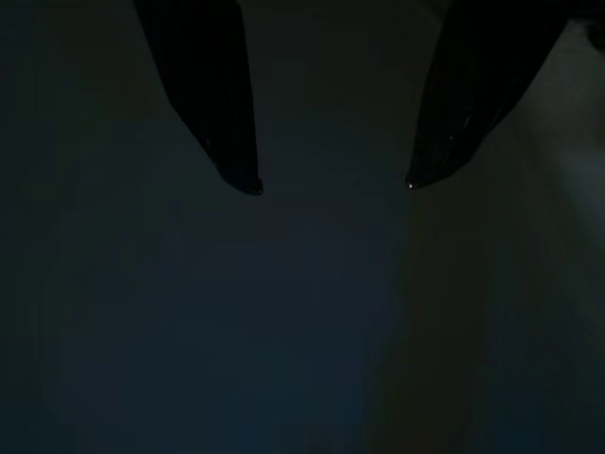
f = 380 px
* **nearer to lens (the spot at pixel (471, 99) / the spot at pixel (419, 140)):** the spot at pixel (471, 99)
* **depth at the spot at pixel (447, 172):** 9.7 cm
